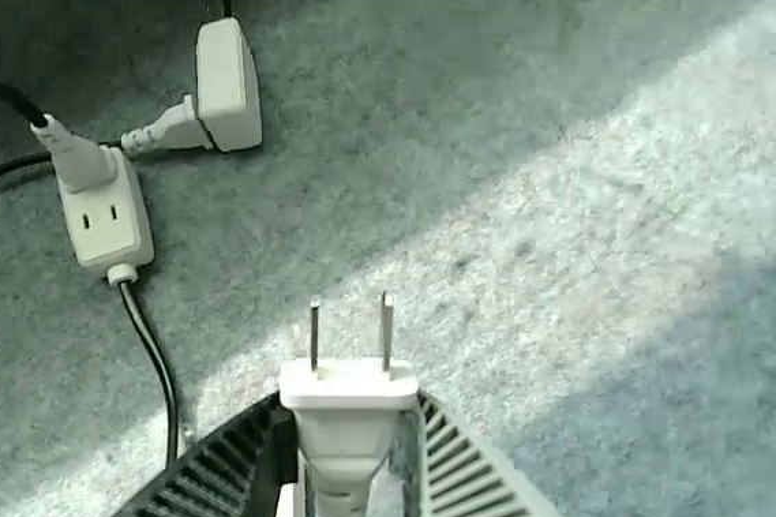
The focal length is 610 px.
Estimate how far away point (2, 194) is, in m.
0.29
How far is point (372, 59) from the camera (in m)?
0.30
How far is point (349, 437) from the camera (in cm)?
12.0
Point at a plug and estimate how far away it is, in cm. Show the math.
Location: (347, 404)
Edges: (298, 433), (415, 403)
Apparent size = sqrt((415 - 298)**2 + (433 - 403)**2) = 121 px
Actual size ~ 2.4 cm
Depth = focal length * actual size / apparent size = 610 * 2.4 / 121 = 12.1 cm
